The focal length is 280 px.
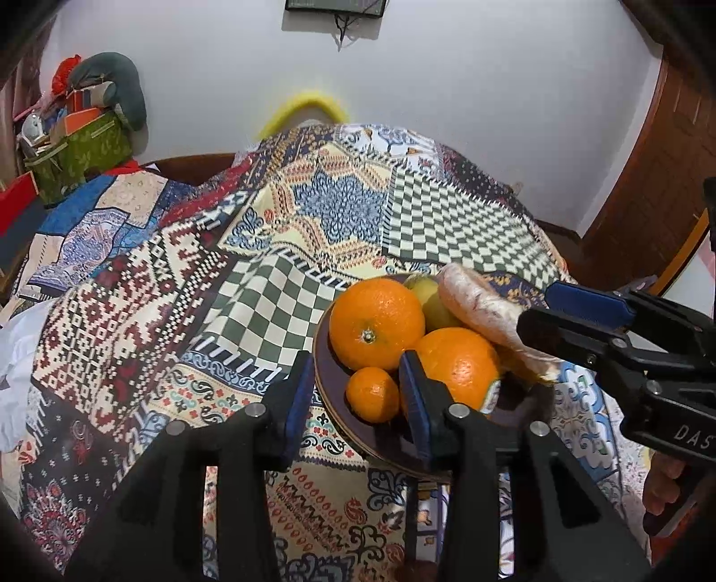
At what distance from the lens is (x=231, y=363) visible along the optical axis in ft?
0.513

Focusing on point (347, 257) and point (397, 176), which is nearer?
point (347, 257)

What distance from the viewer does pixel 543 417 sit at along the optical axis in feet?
0.495

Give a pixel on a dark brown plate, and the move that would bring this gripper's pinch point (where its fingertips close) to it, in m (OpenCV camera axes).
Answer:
(326, 394), offset (-0.019, 0.028, 0.023)

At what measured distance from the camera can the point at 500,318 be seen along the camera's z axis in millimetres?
129

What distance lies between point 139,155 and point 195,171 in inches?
36.99

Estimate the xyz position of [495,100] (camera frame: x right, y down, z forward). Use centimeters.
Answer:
(69.6, -95.4, 103.0)

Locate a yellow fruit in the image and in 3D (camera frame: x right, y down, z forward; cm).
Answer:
(430, 300), at (4.8, 0.8, 18.1)

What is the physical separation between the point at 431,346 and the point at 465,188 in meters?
0.392

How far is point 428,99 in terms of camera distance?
1051mm

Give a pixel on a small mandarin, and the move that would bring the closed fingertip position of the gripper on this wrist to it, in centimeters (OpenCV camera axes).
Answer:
(374, 394), offset (0.9, 2.2, 1.0)

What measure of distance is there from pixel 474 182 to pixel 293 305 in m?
0.418

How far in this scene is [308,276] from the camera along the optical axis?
0.785ft

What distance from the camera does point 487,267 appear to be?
0.987 feet

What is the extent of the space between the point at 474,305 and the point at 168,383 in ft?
0.591

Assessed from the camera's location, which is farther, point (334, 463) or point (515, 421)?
point (515, 421)

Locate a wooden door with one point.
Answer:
(649, 179)

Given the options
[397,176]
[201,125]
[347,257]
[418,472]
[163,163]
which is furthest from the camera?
[201,125]

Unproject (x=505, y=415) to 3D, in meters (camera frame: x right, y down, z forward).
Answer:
(0.108, 0.093, 0.166)

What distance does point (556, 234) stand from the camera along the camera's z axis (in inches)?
68.25

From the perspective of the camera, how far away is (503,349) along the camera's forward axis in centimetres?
14.0

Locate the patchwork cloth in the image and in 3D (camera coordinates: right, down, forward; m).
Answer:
[313,215], at (-0.048, -0.079, 0.288)
